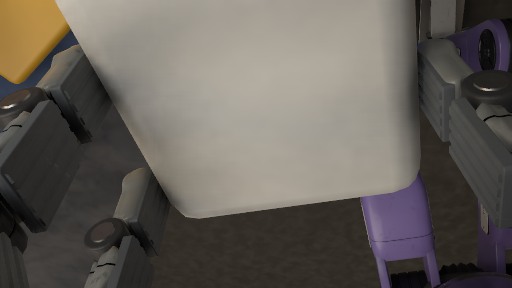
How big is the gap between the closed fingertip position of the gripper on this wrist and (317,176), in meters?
0.027

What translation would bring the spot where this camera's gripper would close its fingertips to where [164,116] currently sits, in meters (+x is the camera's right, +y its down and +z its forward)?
(-0.034, -0.001, -0.008)

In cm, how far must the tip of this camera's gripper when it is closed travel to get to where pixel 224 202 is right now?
3.9

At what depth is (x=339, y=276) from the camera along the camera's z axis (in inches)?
72.08

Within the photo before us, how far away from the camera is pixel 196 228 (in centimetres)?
168.4

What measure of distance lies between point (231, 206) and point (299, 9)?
0.083 m

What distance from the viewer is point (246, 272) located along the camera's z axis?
185.2cm

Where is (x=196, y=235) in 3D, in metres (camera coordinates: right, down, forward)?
(-0.225, 0.346, 1.711)

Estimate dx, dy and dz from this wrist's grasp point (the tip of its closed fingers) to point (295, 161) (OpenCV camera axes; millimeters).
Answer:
(9, 14, 2)

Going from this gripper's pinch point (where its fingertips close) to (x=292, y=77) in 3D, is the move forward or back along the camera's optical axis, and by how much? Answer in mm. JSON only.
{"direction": "back", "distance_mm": 21}

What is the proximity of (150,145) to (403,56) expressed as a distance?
0.086 meters

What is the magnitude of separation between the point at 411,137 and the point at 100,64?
4.00 inches

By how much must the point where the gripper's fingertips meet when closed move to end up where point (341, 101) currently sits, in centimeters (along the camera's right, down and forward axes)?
(2.2, -0.5, -1.6)

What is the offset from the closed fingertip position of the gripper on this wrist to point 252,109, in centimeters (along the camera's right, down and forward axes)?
(-0.6, -0.3, -1.2)

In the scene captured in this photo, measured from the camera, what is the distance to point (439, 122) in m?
0.134

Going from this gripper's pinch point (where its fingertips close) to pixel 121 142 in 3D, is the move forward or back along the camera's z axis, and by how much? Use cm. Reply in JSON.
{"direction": "forward", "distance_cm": 25.7}

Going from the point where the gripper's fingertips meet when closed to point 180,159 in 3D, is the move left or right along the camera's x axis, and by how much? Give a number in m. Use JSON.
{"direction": "left", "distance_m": 0.031}

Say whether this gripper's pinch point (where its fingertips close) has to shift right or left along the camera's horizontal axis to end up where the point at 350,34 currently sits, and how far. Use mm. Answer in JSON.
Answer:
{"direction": "right", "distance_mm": 21}

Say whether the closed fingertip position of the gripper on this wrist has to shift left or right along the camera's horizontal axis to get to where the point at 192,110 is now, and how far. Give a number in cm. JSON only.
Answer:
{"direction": "left", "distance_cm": 2.5}

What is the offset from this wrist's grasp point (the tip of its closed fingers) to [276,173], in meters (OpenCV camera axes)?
(0.003, 0.018, 0.006)
